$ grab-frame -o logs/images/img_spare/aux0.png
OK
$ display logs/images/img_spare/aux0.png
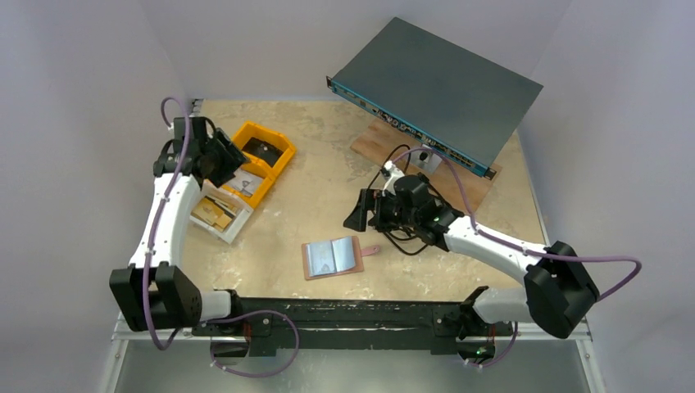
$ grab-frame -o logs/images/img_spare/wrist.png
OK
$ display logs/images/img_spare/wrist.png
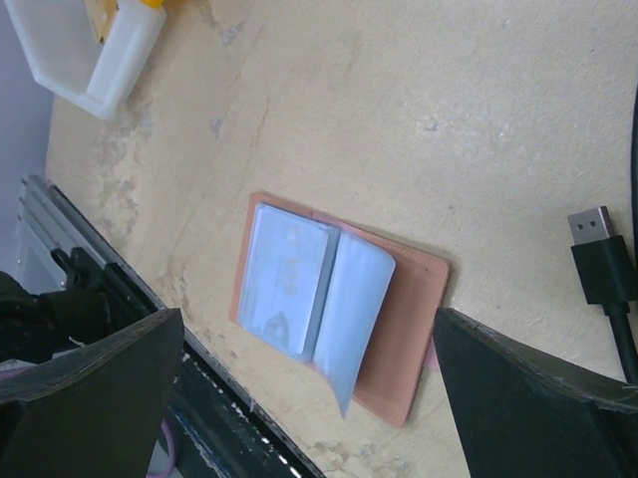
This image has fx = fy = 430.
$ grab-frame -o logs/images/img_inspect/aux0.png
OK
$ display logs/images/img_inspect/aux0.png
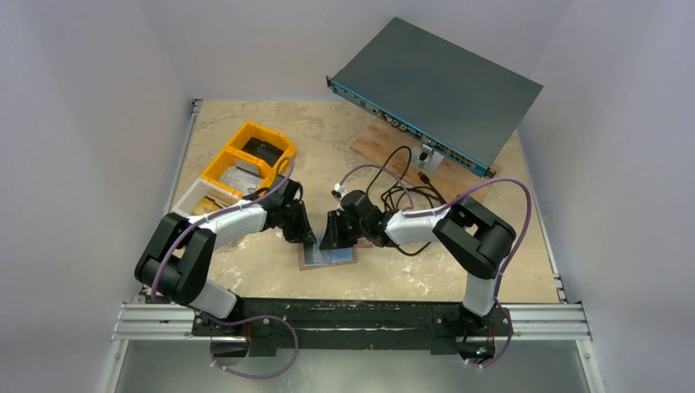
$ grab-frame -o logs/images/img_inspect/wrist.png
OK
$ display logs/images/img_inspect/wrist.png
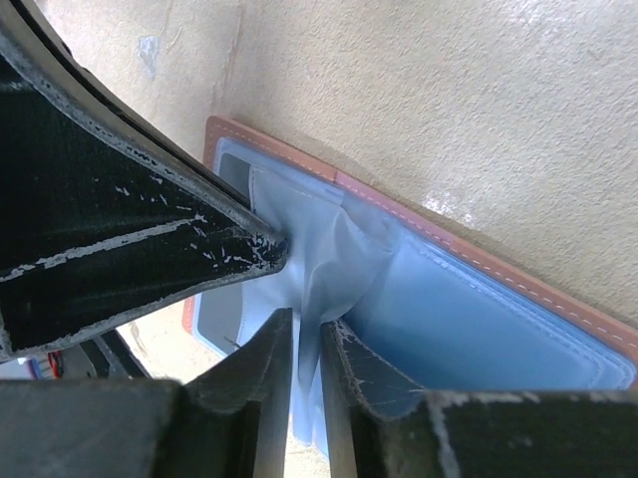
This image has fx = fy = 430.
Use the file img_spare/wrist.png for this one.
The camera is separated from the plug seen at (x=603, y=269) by 178mm.
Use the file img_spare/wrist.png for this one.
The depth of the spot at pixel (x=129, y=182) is 444mm.
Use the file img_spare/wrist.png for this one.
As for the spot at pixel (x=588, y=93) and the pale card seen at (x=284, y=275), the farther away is the pale card seen at (x=284, y=275).
